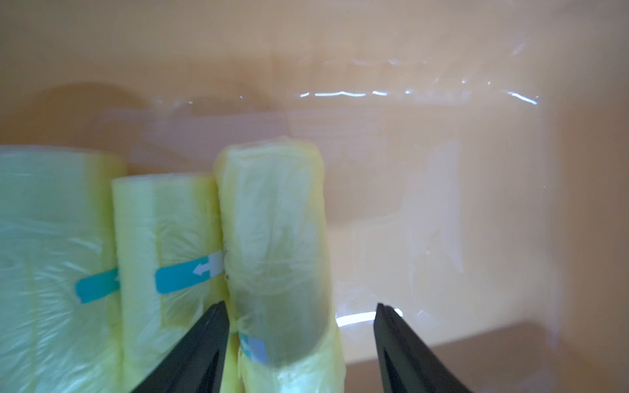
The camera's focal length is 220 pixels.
how do i move the hand so it points straight at the yellow roll at pixel (x=269, y=175), left/right and up/down
Answer in a sentence.

In the plane normal to the approach direction, the tool must move to align with the yellow roll at pixel (x=269, y=175) by 0.017 m left and 0.053 m up.

By how much should the gripper move forward to bring its tips level with the yellow roll at pixel (x=269, y=175)? Answer in a sentence.

The forward distance from the fingertips along the tool axis to the yellow roll at pixel (x=269, y=175) is 0.022 m.

